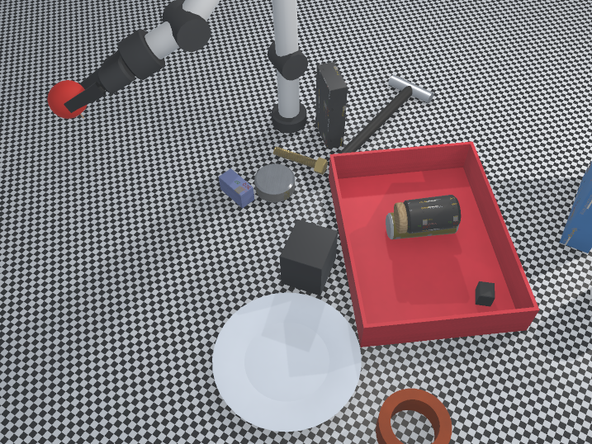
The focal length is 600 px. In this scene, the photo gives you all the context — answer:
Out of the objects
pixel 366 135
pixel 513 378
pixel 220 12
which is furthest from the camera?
pixel 220 12

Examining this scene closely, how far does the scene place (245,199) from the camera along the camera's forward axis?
1.248 m

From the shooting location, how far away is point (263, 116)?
1428 millimetres

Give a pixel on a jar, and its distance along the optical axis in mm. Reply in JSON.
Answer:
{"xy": [427, 214], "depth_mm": 1106}

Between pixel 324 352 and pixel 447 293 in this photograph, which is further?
pixel 447 293

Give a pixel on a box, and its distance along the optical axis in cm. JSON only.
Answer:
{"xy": [236, 188], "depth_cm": 123.8}

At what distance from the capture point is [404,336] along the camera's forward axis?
1.051 meters

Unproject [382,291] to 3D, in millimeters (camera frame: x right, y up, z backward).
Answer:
(163, -131, -1133)

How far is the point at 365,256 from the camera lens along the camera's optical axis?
3.877ft

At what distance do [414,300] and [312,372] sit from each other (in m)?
0.237

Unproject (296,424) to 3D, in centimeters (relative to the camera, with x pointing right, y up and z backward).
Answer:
(0.1, -32.8, -97.1)

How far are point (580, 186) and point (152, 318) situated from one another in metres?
0.899

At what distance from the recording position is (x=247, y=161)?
134.2 cm

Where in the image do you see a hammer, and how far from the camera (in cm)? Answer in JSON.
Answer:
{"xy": [389, 111], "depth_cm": 139.9}

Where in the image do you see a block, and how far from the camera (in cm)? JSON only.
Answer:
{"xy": [485, 294], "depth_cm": 108.9}

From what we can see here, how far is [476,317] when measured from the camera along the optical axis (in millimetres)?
1022

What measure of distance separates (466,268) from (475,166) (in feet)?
0.729

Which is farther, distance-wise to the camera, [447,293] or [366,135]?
[366,135]

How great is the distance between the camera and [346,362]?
3.406ft

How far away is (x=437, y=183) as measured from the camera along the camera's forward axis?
50.86 inches

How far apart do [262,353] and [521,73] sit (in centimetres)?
97.1
